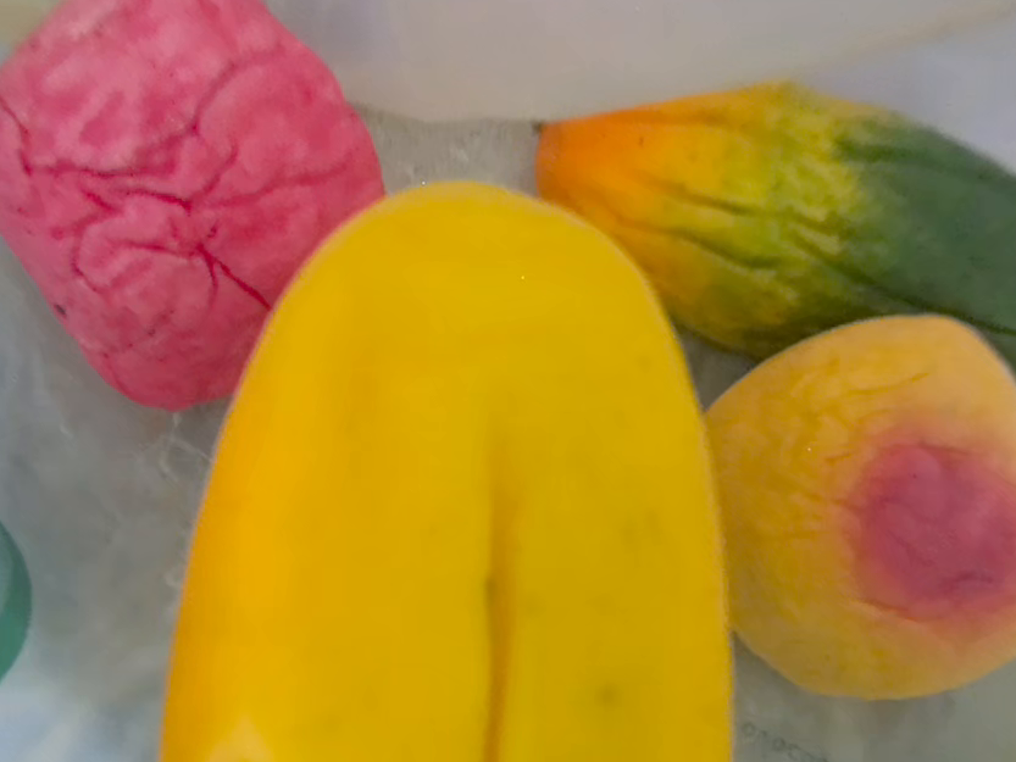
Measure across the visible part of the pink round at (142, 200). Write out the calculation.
Real size ≈ 5.9 cm
Opposite edges: (45, 298), (300, 43)
Size in the image = √((300 - 45)² + (298 - 43)²) = 361 px
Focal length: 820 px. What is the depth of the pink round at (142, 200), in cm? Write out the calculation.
Distance = focal length · real size / size in the image = 820 · 5.9 / 361 = 13.4 cm
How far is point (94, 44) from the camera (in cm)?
13.0
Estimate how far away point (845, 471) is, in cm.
13.6
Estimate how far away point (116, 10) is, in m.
0.13
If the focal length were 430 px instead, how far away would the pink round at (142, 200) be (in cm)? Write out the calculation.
Distance = focal length · real size / size in the image = 430 · 5.9 / 361 = 7.0 cm
